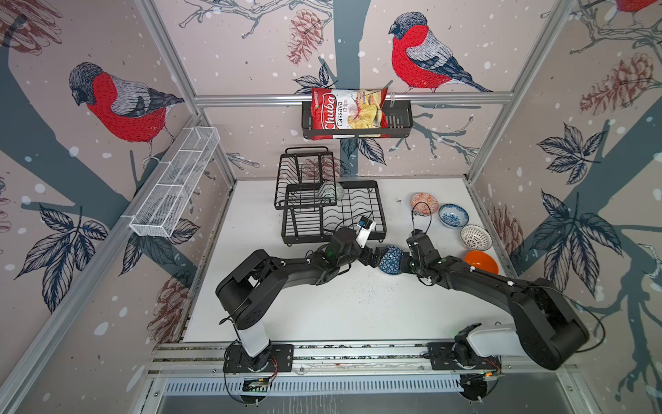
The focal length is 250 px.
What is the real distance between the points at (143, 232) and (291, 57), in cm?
71.8
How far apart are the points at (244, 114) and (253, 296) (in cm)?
81.4
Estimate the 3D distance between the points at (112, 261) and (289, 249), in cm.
53.0
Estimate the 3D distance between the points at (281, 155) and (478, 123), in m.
0.84
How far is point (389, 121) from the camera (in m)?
0.97
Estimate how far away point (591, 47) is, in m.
0.68
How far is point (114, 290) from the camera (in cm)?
63.9
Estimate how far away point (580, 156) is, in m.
0.70
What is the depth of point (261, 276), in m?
0.53
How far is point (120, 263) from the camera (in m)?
0.66
